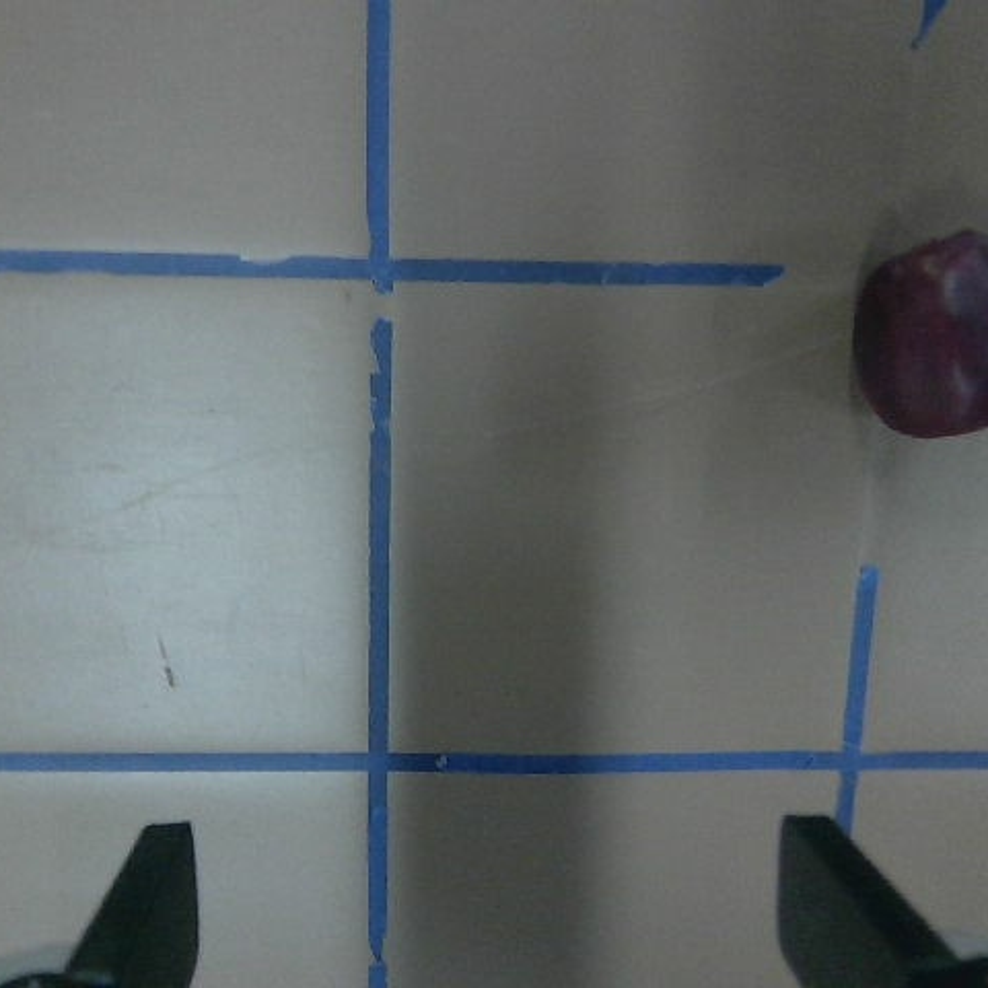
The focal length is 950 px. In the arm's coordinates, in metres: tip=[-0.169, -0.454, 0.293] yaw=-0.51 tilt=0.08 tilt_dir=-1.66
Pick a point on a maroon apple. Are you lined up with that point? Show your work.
Maroon apple: pixel (951, 328)
Going straight down, the gripper lands at: (417, 505)
Error right in the image: about 0.216 m
Error up in the image: about 0.079 m
Image right, in the arm's axes = (cos(yaw), sin(yaw)) = (cos(-0.51), sin(-0.51)) = (0.873, -0.488)
Image up, in the arm's axes = (-sin(yaw), cos(yaw)) = (0.488, 0.873)
Move = error right * image right + error up * image up = 0.216 * (0.873, -0.488) + 0.079 * (0.488, 0.873) = (0.227, -0.036) m
Goal = tip + move = (-0.169, -0.454) + (0.227, -0.036) = (0.058, -0.490) m
Distance to move = sqrt(0.227^2 + (-0.036)^2) = 0.230 m
Lined up (within 0.02 m)? 0.230 >= 0.02, so no
